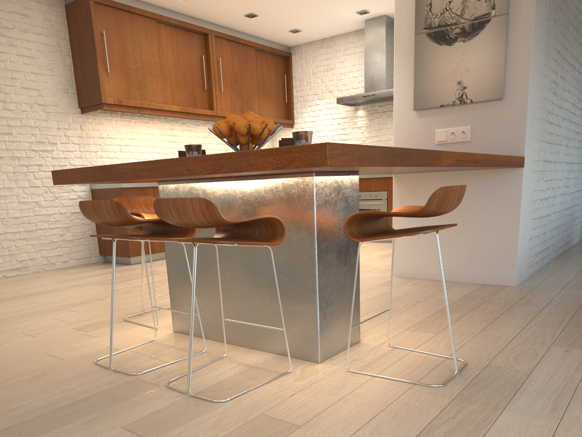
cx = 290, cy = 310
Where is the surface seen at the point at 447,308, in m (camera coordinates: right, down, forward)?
(0.64, -0.01, 2.02)

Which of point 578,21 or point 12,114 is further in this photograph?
point 12,114

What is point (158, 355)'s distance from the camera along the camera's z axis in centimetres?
247

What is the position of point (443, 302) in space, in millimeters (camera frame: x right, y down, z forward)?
(1011, -57, 3283)

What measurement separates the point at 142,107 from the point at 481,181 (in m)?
3.86

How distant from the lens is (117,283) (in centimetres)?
450

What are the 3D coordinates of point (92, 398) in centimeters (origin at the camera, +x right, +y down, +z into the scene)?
(-79, 35, 198)

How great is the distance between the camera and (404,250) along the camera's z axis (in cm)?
413

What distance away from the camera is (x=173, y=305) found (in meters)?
2.82

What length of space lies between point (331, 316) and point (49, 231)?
166 inches

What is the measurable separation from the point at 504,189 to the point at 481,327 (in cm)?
139

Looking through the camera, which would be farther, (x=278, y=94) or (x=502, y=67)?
(x=278, y=94)

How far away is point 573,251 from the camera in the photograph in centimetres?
520

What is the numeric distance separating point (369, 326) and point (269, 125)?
1.20 m

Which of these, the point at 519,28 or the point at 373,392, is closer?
the point at 373,392

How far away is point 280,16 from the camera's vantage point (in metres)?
6.12

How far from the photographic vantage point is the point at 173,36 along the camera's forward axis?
19.2 feet

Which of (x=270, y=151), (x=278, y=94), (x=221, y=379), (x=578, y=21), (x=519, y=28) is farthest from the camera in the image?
(x=278, y=94)

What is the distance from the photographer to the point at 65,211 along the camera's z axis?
546 cm

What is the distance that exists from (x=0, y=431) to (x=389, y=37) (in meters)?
6.45

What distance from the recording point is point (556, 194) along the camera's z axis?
14.7 feet

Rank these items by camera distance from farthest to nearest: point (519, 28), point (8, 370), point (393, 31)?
point (393, 31), point (519, 28), point (8, 370)

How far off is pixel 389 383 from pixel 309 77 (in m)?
6.58
